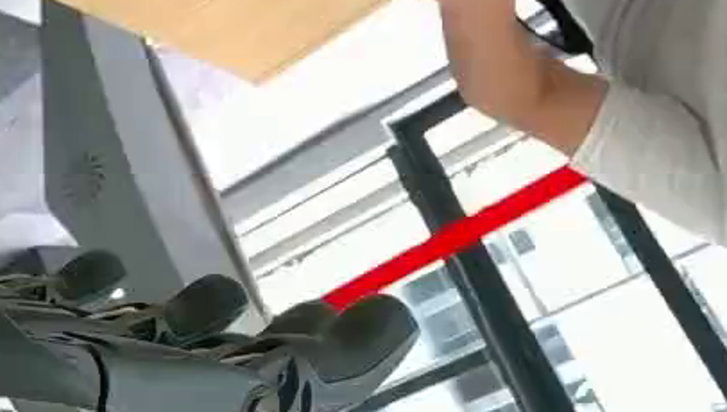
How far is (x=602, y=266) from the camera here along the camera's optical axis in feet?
11.891

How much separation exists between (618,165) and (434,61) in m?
2.478

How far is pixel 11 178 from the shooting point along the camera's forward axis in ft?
7.689

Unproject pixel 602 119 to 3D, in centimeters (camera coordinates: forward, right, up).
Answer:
(78.8, 22.1, 8.5)

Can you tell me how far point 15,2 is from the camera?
58.98 inches

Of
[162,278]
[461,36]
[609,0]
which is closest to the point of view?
[461,36]

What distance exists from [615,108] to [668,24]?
14.1 centimetres

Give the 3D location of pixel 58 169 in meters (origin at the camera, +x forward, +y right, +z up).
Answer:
(1.331, -0.549, 0.062)

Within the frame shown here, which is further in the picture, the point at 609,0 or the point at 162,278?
the point at 162,278

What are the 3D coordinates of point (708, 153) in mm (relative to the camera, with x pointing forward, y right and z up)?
(827, 326, 55)

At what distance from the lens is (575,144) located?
0.798m

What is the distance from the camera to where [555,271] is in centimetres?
370.2

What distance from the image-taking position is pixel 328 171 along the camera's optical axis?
11.424 feet

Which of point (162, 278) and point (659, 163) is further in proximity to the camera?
point (162, 278)

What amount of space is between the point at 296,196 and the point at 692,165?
111.03 inches

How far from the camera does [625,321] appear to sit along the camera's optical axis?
11.643 feet

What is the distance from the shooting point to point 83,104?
1.326 metres

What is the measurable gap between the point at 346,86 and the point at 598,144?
7.530 ft

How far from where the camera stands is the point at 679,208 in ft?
2.777

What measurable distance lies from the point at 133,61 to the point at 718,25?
1.043 meters

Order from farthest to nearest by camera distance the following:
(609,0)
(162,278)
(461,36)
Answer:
(162,278) → (609,0) → (461,36)

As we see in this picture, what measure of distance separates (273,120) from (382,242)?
136.7cm
